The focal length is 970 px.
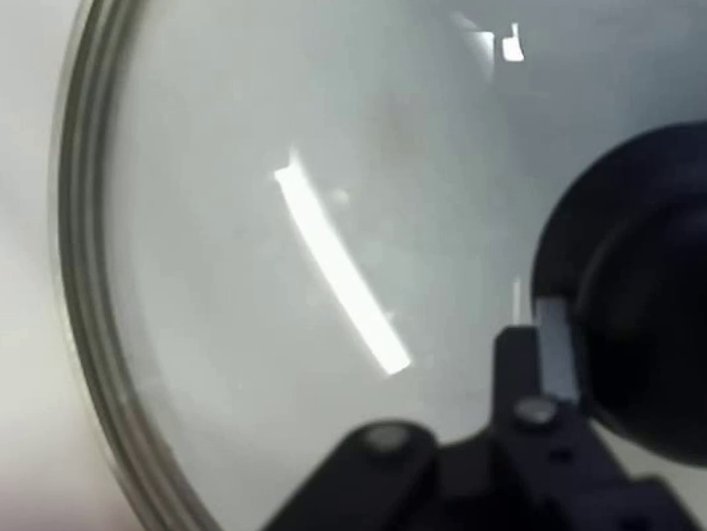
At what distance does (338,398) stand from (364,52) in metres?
0.07

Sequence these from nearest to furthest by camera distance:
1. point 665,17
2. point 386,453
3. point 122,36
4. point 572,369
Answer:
point 386,453, point 572,369, point 665,17, point 122,36

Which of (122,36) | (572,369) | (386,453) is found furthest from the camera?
(122,36)

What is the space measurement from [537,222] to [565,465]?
0.305 ft

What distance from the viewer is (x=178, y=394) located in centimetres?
22.5

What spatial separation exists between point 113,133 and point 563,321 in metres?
0.11

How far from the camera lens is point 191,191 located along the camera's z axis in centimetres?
21.2

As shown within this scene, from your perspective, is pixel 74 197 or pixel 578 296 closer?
pixel 578 296

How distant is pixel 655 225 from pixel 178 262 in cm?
11.0

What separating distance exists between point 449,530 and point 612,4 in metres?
0.12

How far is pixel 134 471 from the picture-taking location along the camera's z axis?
227 millimetres

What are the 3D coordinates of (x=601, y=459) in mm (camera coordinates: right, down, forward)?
(29, 23, 113)

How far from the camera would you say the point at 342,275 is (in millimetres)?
210

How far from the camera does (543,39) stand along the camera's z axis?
7.48 inches

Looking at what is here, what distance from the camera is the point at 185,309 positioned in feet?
0.72

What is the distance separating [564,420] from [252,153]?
106mm

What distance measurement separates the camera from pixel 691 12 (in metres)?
0.18

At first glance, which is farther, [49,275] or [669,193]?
[49,275]

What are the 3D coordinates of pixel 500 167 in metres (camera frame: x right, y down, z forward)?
(0.030, -0.020, 0.198)

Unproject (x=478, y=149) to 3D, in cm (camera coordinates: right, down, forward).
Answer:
(2.6, -2.4, 19.8)

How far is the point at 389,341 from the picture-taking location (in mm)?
212

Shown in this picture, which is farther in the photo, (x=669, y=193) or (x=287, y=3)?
(x=287, y=3)

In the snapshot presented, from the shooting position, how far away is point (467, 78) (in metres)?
0.20
